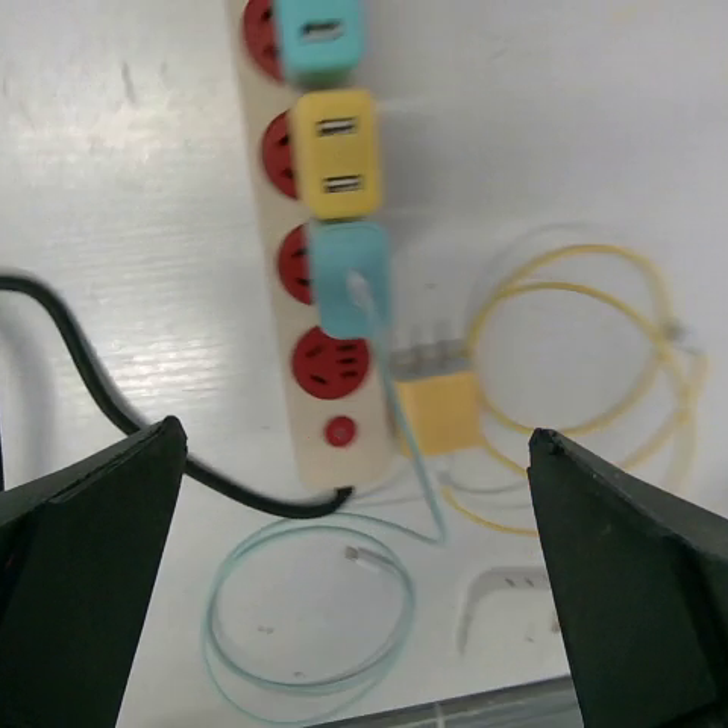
In a coordinate system for this image where y increases upward, would the light blue plug at (x=343, y=249) get a lower y value than the cream power strip? no
Suppose a sound pulse were emitted from the camera. Which would it hit later, the cream power strip or the yellow plug at (x=332, y=122)? the cream power strip
First claim: the cream power strip is not nearer the camera than the yellow plug at (x=332, y=122). Second claim: the yellow plug at (x=332, y=122) is not nearer the camera than the cream power strip. Which is mistaken, the second claim or the first claim? the second claim
If objects in the photo were listed from top to bottom, which of the yellow plug at (x=332, y=122) or the cream power strip would come earlier? the yellow plug
